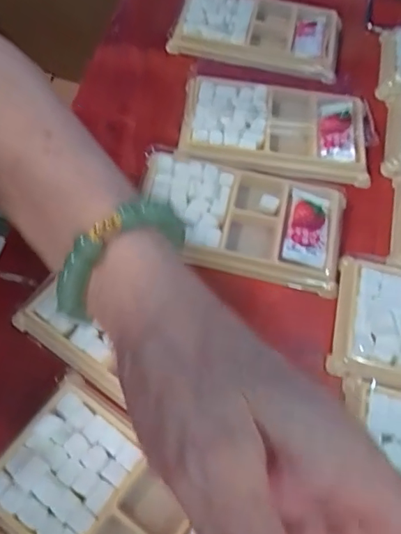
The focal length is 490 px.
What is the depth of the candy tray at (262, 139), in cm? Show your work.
Opposite edges: (182, 118), (365, 145)
Actual size ≈ 13.4 cm
Size in pixels = √((365 - 182)² + (145 - 118)²) = 185 px
Distance = focal length × actual size / size in pixels = 490 × 13.4 / 185 = 35.5 cm
